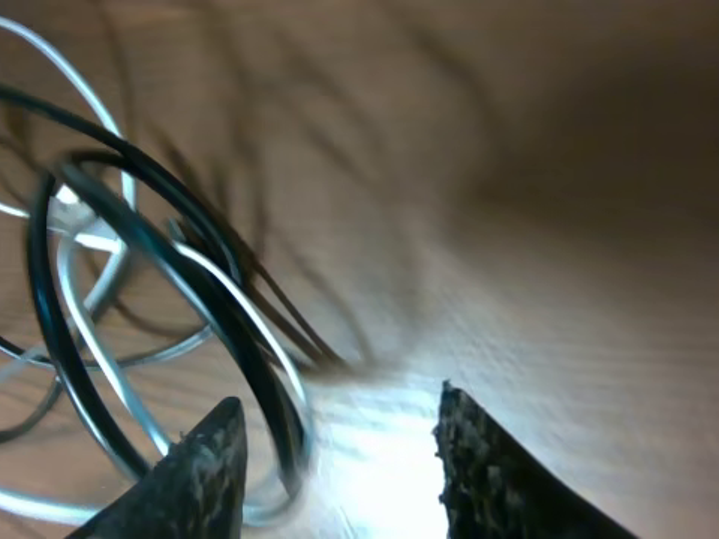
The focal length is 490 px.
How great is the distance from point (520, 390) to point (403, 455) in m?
0.05

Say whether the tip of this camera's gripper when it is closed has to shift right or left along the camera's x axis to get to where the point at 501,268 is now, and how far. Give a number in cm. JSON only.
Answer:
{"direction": "right", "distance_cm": 5.1}

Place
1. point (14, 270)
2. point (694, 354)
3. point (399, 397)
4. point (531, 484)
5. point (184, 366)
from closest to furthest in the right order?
point (531, 484) → point (694, 354) → point (399, 397) → point (184, 366) → point (14, 270)

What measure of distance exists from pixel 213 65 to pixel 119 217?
3.70 inches

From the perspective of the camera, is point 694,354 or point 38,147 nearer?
point 694,354

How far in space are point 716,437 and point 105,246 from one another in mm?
228

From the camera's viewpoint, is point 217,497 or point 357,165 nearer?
point 217,497

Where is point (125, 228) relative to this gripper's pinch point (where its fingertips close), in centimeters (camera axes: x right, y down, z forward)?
(-5.3, -4.5, 2.4)

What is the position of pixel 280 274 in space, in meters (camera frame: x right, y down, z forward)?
(-0.030, 0.002, 0.183)

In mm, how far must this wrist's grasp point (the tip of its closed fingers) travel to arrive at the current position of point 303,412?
94

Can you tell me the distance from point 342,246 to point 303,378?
0.172 feet

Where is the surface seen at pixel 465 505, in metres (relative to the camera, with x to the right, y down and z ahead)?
(0.018, 0.041, 0.086)

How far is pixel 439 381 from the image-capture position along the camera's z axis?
0.550 feet

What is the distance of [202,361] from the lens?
197 millimetres

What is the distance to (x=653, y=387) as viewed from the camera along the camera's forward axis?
5.84 inches

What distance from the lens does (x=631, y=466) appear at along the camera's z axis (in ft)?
0.50

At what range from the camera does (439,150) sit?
0.529ft

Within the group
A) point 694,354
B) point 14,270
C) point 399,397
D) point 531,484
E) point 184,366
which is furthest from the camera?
point 14,270

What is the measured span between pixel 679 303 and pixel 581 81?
7.0 centimetres

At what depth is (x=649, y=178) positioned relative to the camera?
144mm

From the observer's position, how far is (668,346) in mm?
146

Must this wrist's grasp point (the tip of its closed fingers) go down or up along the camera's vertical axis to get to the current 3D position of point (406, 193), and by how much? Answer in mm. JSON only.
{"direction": "up", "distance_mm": 60}

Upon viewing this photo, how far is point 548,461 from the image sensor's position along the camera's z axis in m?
0.16

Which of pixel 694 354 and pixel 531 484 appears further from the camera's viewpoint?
pixel 694 354

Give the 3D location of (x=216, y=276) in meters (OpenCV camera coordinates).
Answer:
(-0.054, 0.003, 0.179)

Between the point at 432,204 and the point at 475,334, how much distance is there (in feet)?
0.15

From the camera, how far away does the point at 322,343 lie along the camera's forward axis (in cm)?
18.0
